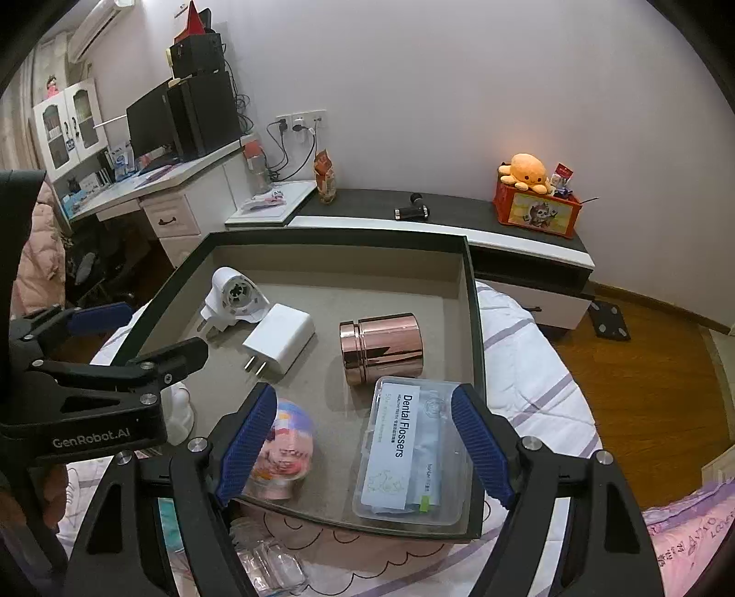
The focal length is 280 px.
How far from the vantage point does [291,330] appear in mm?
217

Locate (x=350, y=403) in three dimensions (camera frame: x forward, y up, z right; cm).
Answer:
(19.7, -6.4, -0.8)

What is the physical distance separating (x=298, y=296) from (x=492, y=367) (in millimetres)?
190

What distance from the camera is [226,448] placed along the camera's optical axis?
0.07m

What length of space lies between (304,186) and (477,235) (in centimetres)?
78.0

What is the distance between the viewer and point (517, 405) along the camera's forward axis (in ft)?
0.59

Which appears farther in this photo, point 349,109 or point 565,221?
point 349,109

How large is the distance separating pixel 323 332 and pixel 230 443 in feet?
0.56

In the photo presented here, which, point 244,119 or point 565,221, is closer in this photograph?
point 565,221

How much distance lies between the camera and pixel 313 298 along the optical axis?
0.896ft

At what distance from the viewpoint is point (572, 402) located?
0.17 metres

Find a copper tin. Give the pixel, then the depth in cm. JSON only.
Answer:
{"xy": [384, 349], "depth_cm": 17.8}

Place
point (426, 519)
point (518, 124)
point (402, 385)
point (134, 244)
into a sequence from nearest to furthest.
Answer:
1. point (426, 519)
2. point (402, 385)
3. point (518, 124)
4. point (134, 244)

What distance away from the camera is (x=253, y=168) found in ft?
3.59

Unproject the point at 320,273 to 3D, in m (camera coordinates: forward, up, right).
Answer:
(0.292, 0.044, -0.044)

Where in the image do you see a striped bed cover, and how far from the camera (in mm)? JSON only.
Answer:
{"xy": [528, 363], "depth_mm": 204}

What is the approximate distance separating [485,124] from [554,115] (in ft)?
1.01

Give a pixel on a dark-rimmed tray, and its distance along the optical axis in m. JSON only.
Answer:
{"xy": [476, 322], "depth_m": 0.175}

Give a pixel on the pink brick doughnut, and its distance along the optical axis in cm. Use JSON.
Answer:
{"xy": [287, 450], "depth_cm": 14.0}

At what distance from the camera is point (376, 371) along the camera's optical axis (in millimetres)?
178

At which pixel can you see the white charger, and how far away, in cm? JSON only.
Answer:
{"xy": [280, 338], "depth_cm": 21.3}

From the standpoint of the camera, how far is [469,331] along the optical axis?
0.19 meters
